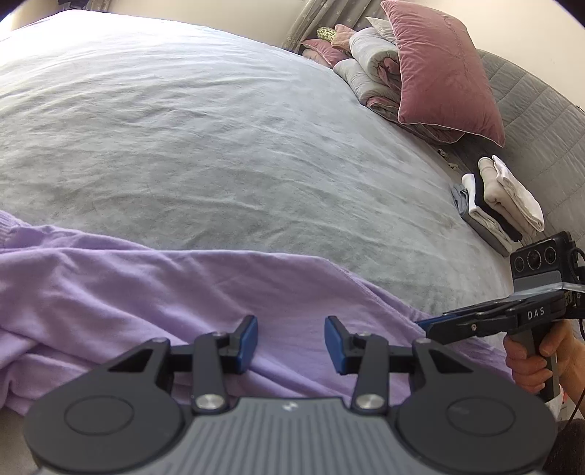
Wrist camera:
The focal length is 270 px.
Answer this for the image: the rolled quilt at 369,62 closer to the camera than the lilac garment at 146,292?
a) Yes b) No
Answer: b
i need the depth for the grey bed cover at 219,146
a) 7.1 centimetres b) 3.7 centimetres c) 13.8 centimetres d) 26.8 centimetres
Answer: d
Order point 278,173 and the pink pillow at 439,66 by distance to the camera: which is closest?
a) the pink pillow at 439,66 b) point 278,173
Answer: b
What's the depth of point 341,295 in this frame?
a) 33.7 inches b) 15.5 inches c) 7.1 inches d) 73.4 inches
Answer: c
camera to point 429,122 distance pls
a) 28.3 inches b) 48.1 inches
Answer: a
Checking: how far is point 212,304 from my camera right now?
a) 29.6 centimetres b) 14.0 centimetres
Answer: b
